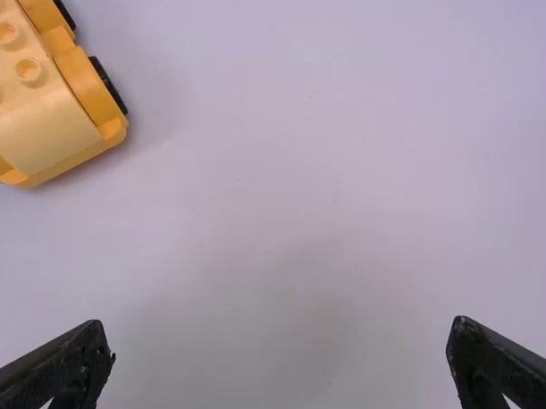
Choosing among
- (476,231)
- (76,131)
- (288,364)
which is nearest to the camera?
(76,131)

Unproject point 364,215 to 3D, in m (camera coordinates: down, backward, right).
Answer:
(0.006, -0.172, 0.045)

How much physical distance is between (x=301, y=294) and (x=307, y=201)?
4.4 centimetres

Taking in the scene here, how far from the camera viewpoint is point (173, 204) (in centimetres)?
16.1

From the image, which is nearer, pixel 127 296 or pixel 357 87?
pixel 127 296

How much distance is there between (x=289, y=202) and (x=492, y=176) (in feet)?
0.371

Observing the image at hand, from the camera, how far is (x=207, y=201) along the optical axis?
0.163 m

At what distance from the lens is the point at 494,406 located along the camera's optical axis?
0.078 m

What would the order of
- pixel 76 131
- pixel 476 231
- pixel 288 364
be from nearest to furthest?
1. pixel 76 131
2. pixel 288 364
3. pixel 476 231

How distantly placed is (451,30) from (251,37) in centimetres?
11.6

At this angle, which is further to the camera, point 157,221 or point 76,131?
point 157,221

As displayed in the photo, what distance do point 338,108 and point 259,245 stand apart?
81 mm

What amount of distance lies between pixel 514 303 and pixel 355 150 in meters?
0.112

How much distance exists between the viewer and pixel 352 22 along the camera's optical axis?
0.630 feet

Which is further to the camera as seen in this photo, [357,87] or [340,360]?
[357,87]

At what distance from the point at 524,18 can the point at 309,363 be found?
23.4cm

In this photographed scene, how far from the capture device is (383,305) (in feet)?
0.542

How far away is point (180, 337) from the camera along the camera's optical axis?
151 millimetres

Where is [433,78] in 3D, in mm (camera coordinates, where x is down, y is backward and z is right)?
(-70, -193, 89)

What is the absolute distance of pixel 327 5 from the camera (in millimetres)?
192

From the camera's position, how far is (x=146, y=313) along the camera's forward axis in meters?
0.150

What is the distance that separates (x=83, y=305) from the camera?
0.148 metres

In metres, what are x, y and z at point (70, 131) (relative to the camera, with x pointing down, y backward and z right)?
(-0.027, -0.131, -0.076)
